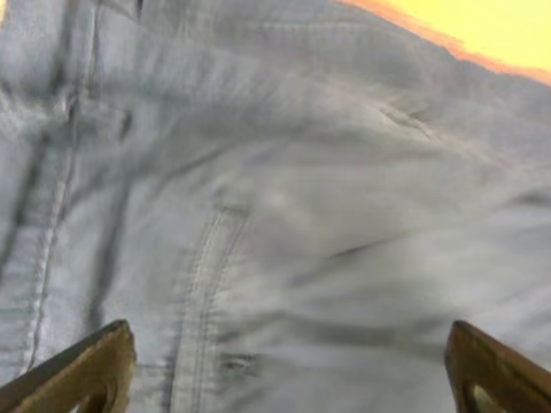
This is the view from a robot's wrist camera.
Distance from the claw tips to the cloth at (263, 182) is estimated at 4.5 in.
